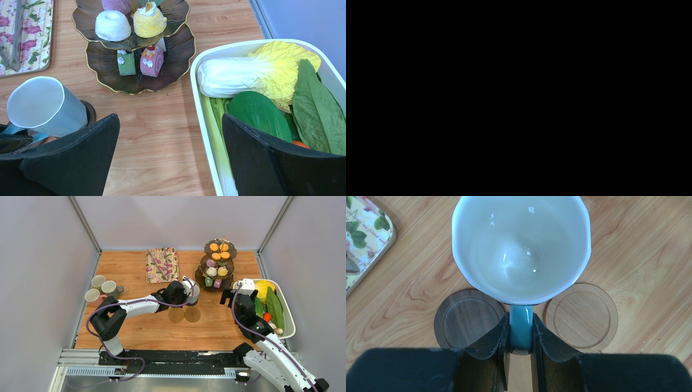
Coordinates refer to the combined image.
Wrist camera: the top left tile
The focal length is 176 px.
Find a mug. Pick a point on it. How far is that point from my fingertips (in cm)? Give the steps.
Where the fingertips would meet: pixel (164, 118), depth ~ 14.9 cm
Mug: pixel (44, 107), depth ~ 29.0 cm
Forward = object depth - fingertip depth = 29.0 - 14.9 = 14.1 cm
Right of the fingertips ~ -20.5 cm
Down from the fingertips ~ -0.1 cm
Distance = sqrt(forward**2 + right**2 + down**2) = sqrt(14.1**2 + (-20.5)**2 + (-0.1)**2) = 24.9 cm
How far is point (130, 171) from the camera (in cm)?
32.7
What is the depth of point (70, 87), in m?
0.393
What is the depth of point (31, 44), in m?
0.435
